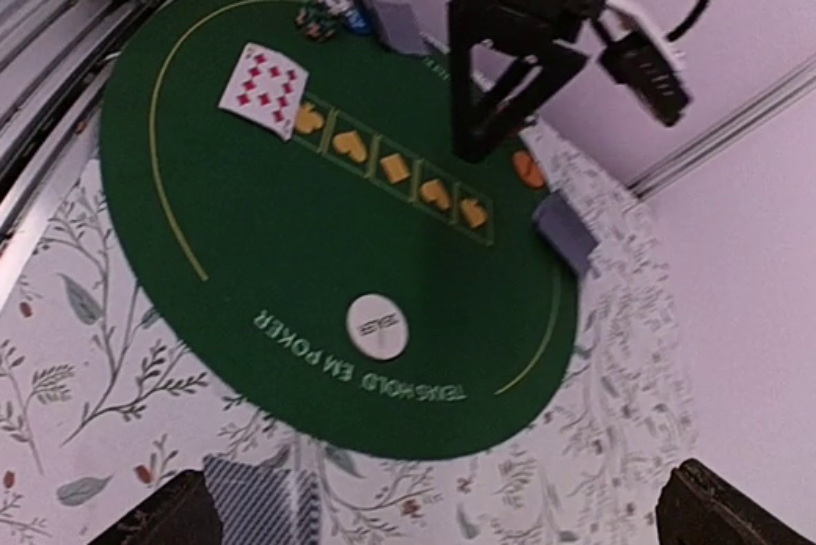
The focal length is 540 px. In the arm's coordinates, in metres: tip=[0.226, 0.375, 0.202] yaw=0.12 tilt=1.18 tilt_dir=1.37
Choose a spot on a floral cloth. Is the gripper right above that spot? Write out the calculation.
Floral cloth: at (87, 406)
Going straight down, the gripper lands at: (199, 528)
Offset right in the image: about -0.069 m
Offset up in the image: about 0.050 m
Image right, in the arm's axes = (cos(yaw), sin(yaw)) = (cos(0.12), sin(0.12)) = (0.993, 0.120)
Image up, in the arm's axes = (-sin(yaw), cos(yaw)) = (-0.120, 0.993)
Move = offset right * image right + offset up * image up = -0.069 * (0.993, 0.120) + 0.050 * (-0.120, 0.993) = (-0.075, 0.041) m
Goal = tip + move = (0.226, 0.375) + (-0.075, 0.041) = (0.151, 0.416) m
Length of the move = sqrt((-0.075)^2 + 0.041^2) = 0.085 m
Lined up (within 0.02 m)? 0.085 >= 0.02, so no
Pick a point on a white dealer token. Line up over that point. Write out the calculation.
White dealer token: at (375, 322)
Going straight down, the gripper lands at: (199, 528)
Offset right in the image: about 0.101 m
Offset up in the image: about 0.150 m
Image right, in the arm's axes = (cos(yaw), sin(yaw)) = (cos(0.12), sin(0.12)) = (0.993, 0.120)
Image up, in the arm's axes = (-sin(yaw), cos(yaw)) = (-0.120, 0.993)
Move = offset right * image right + offset up * image up = 0.101 * (0.993, 0.120) + 0.150 * (-0.120, 0.993) = (0.082, 0.161) m
Goal = tip + move = (0.226, 0.375) + (0.082, 0.161) = (0.308, 0.536) m
Length of the move = sqrt(0.082^2 + 0.161^2) = 0.181 m
Lined up before the move (within 0.02 m)? 0.181 >= 0.02, so no
